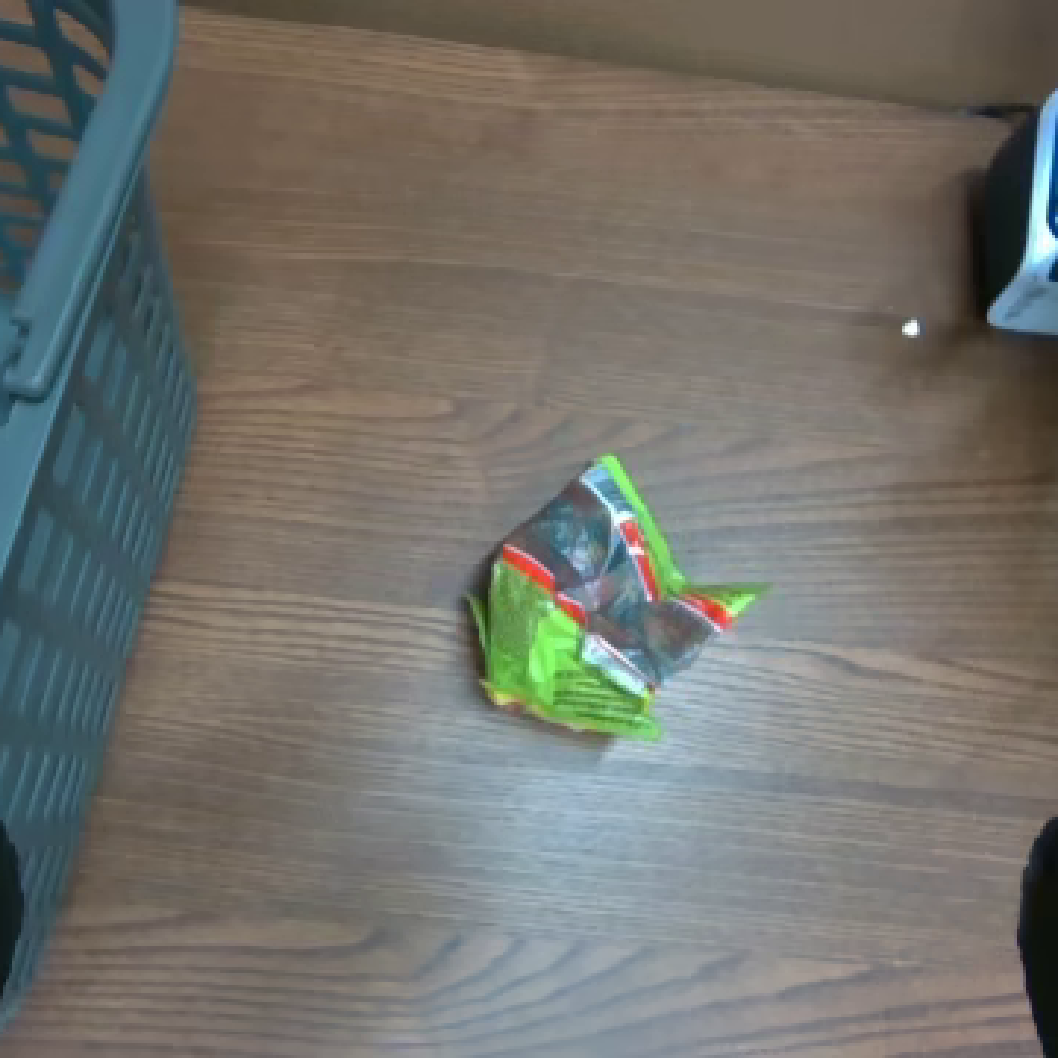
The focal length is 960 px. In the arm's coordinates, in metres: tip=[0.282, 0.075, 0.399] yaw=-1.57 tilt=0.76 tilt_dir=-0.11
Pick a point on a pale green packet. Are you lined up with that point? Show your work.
Pale green packet: at (598, 618)
Where the gripper would land if lowered vertically: (420, 836)
Error right in the picture ≈ 0.084 m
Error up in the picture ≈ 0.107 m
Picture right, in the arm's axes = (cos(yaw), sin(yaw)) = (cos(-1.57), sin(-1.57)) = (0.001, -1.000)
Picture up, in the arm's axes = (-sin(yaw), cos(yaw)) = (1.000, 0.001)
Move = error right × picture right + error up × picture up = 0.084 × (0.001, -1.000) + 0.107 × (1.000, 0.001) = (0.107, -0.084) m
Goal = tip + move = (0.282, 0.075) + (0.107, -0.084) = (0.389, -0.009) m
Distance to move = √(0.107² + (-0.084)²) = 0.136 m
Lined up (within 0.02 m)? 0.136 ≥ 0.02, so no
